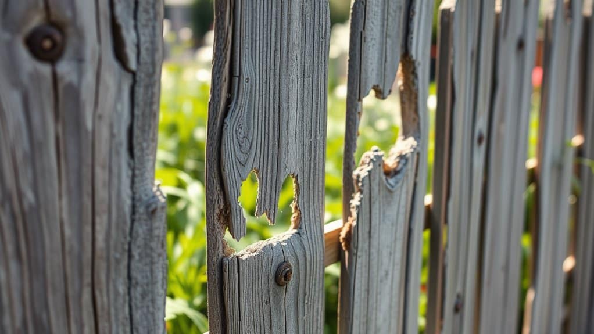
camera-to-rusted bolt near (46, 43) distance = 46 cm
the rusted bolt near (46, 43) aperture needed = 2 cm
